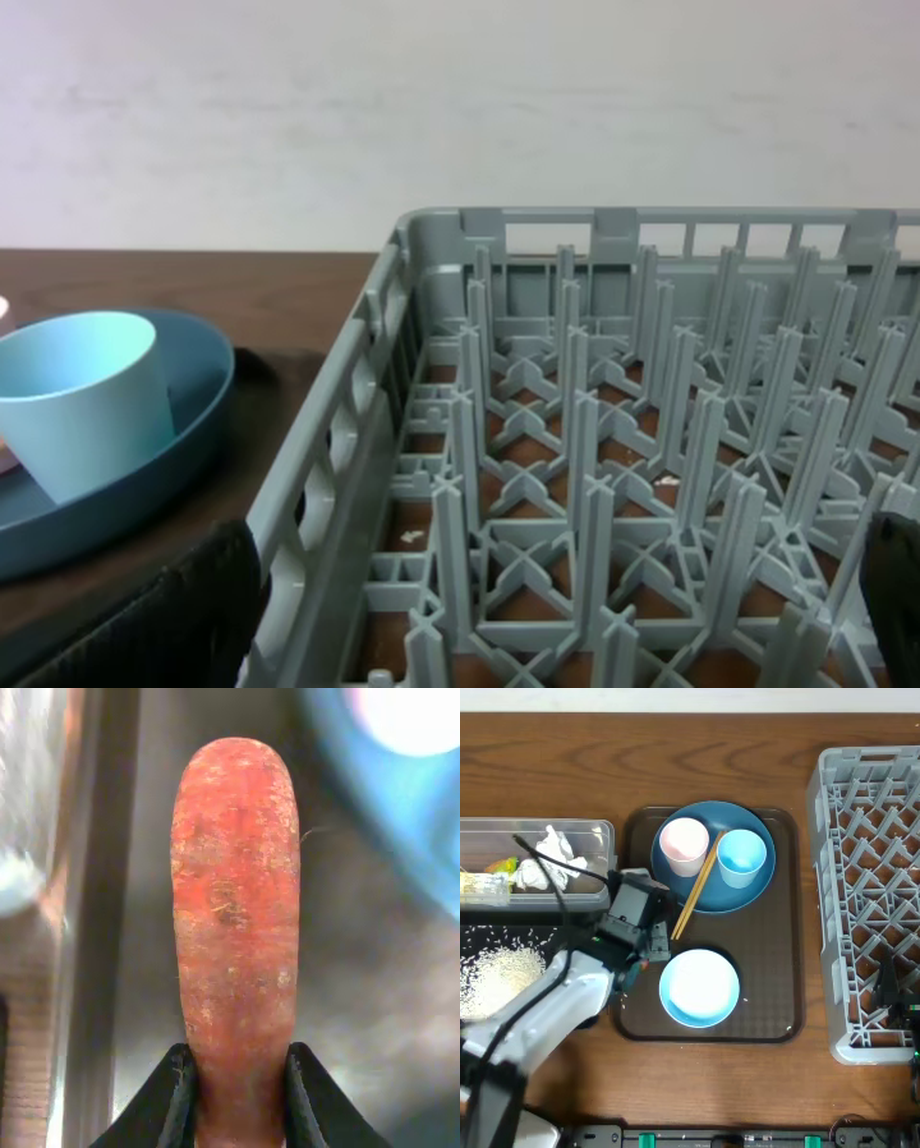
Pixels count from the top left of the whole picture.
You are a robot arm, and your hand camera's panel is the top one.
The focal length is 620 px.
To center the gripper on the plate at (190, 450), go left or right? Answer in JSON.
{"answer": "left"}
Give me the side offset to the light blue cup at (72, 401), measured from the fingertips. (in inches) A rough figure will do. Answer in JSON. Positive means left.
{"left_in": 8}
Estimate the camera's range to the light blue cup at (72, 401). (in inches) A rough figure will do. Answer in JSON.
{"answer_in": 10}
